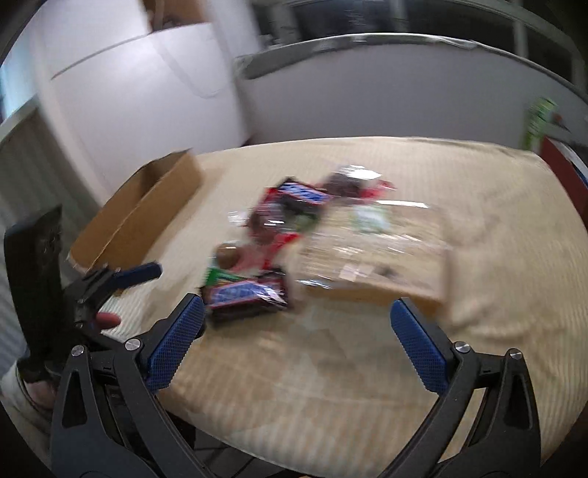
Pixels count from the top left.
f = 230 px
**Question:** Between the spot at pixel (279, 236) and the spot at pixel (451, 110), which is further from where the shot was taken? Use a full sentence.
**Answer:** Between the spot at pixel (451, 110) and the spot at pixel (279, 236), the greater distance from the camera belongs to the spot at pixel (451, 110).

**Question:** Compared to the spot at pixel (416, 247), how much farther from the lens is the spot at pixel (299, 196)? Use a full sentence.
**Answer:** Compared with the spot at pixel (416, 247), the spot at pixel (299, 196) is farther from the lens by 3.6 inches.

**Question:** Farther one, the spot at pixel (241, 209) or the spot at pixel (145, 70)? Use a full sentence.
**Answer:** Of the spot at pixel (241, 209) and the spot at pixel (145, 70), the more remote from the camera is the spot at pixel (145, 70).

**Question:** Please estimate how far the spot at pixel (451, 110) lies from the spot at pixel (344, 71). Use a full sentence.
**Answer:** The distance from the spot at pixel (451, 110) to the spot at pixel (344, 71) is 14.8 inches.

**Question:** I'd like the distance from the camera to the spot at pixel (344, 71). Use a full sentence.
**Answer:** In camera coordinates, the spot at pixel (344, 71) has a depth of 22.7 inches.

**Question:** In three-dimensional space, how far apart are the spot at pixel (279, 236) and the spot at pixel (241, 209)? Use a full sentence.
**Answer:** The Euclidean distance from the spot at pixel (279, 236) to the spot at pixel (241, 209) measures 4.1 inches.

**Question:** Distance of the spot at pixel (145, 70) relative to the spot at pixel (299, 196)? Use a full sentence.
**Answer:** Going straight from the spot at pixel (299, 196) to the spot at pixel (145, 70) covers 21.8 inches.

